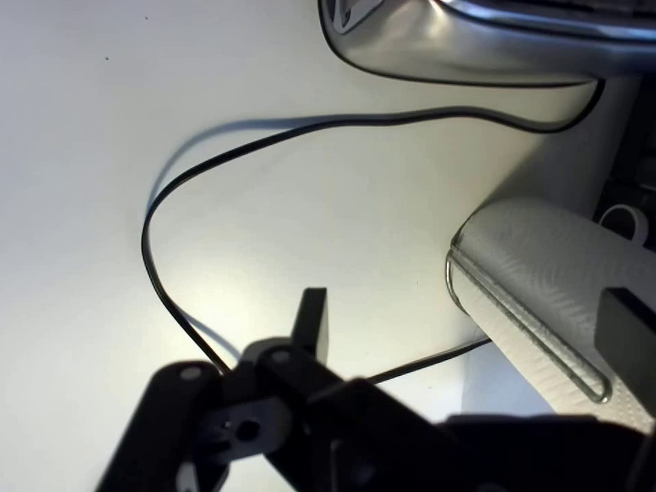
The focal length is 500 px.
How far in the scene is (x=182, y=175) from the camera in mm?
394

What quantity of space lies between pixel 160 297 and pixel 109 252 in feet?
0.18

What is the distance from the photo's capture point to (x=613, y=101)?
1.410ft

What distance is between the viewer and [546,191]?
17.75 inches

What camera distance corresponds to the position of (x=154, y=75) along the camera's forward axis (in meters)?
0.39

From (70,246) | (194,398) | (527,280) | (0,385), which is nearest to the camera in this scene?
(194,398)

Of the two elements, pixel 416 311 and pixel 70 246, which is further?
pixel 416 311

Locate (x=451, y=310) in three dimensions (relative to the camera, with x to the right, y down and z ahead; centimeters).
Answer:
(12.0, 6.3, 48.0)

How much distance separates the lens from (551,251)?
336 millimetres

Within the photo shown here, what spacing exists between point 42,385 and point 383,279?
1.022 ft

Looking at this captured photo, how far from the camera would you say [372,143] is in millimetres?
418

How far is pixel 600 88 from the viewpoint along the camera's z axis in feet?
1.39

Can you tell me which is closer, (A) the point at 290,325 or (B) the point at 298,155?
(B) the point at 298,155

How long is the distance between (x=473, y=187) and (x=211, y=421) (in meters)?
0.38

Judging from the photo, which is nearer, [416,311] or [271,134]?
[271,134]

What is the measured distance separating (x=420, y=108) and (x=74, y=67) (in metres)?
0.26

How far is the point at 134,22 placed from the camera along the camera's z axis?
1.222 feet

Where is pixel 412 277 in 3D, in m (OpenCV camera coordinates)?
(0.079, 0.030, 0.464)

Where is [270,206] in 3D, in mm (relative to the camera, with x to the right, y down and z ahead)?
(-47, -33, 426)

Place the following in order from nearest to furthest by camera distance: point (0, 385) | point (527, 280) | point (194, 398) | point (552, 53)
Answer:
point (194, 398)
point (552, 53)
point (527, 280)
point (0, 385)

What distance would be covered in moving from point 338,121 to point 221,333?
0.701 feet

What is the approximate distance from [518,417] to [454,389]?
0.44 meters

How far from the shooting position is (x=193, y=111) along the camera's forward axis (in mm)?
395
